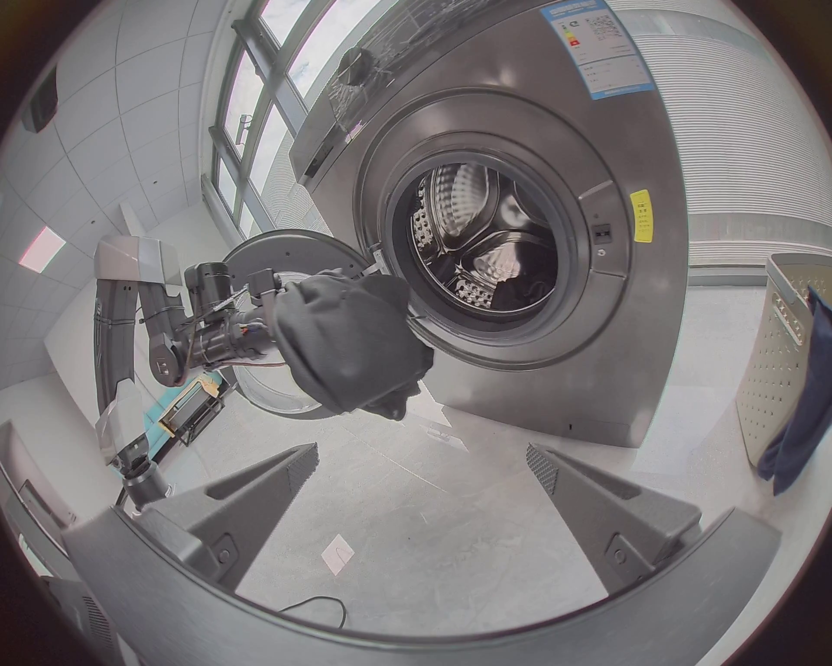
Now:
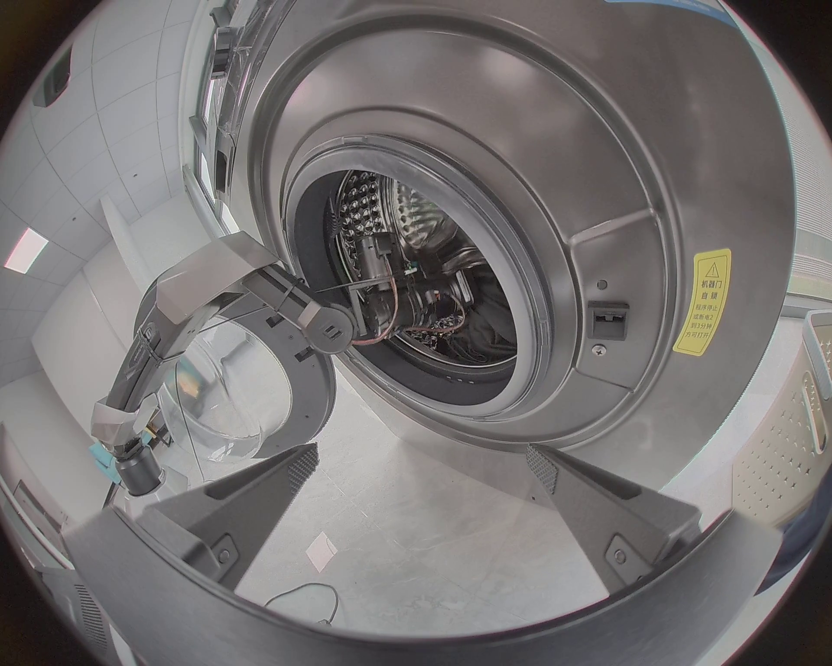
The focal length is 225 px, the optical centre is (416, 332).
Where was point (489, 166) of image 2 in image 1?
[543, 166]
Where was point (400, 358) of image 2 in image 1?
[459, 314]
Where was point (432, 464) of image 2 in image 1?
[473, 421]
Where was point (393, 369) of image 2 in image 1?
[454, 317]
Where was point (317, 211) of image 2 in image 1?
[412, 192]
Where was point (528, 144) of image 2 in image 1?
[560, 158]
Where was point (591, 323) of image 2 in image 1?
[594, 237]
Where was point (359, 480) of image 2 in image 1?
[404, 444]
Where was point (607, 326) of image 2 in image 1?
[602, 238]
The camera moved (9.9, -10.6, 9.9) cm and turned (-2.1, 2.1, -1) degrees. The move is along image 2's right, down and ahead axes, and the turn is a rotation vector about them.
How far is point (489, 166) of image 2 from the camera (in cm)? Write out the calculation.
In image 1: (543, 166)
Lens distortion: too large to triangulate
Depth ≈ 8.8 cm
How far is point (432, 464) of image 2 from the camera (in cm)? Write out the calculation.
In image 1: (473, 421)
Lens distortion: too large to triangulate
Depth ≈ 53.8 cm
